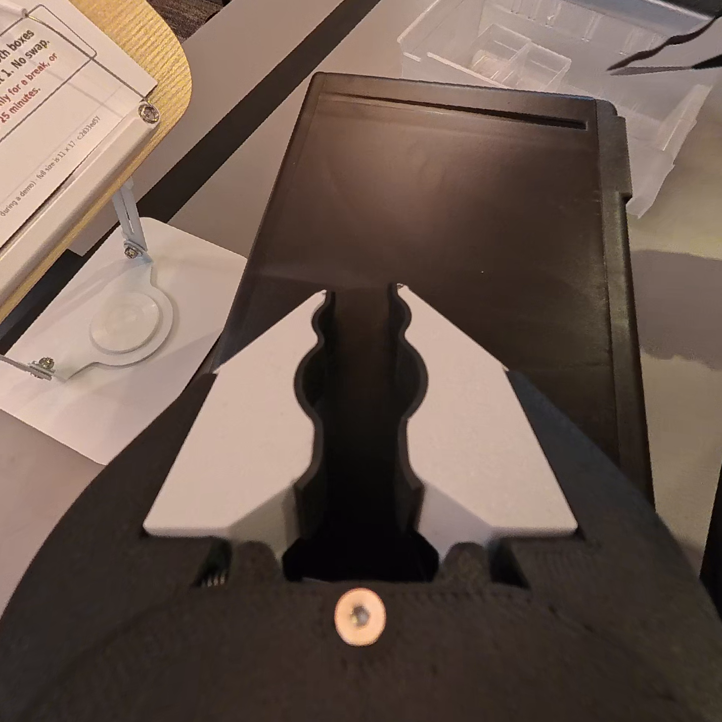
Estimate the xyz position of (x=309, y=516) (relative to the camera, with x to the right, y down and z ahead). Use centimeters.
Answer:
(-0.9, 2.8, 7.7)

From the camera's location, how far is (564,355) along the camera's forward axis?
0.152 meters

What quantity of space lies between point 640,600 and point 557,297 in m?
0.126

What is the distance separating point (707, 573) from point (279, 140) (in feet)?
1.936

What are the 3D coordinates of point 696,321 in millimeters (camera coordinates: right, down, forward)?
(325, -40, 391)

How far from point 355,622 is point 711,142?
2.170 ft

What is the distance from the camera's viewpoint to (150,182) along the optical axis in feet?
1.486

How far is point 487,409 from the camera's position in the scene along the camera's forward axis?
0.278ft

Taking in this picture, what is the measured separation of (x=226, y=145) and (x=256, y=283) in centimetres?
40.1

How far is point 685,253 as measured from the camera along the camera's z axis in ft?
1.367

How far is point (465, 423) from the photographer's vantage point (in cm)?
8.2

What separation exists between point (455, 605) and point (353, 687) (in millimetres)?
15

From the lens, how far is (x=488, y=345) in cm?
15.4

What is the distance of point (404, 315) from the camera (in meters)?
0.118

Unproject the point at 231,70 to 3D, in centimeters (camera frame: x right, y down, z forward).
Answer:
(-17.2, -39.0, 51.8)

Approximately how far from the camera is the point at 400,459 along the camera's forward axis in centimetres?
7.5

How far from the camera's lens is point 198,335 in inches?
15.22
